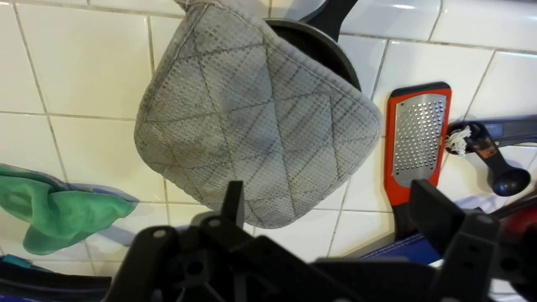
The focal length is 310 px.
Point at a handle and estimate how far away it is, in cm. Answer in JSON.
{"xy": [480, 141], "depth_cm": 34.0}
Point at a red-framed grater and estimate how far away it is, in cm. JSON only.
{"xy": [418, 103], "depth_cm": 32.7}
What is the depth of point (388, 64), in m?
0.313
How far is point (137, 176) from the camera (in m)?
0.366
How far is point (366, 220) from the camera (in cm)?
42.3
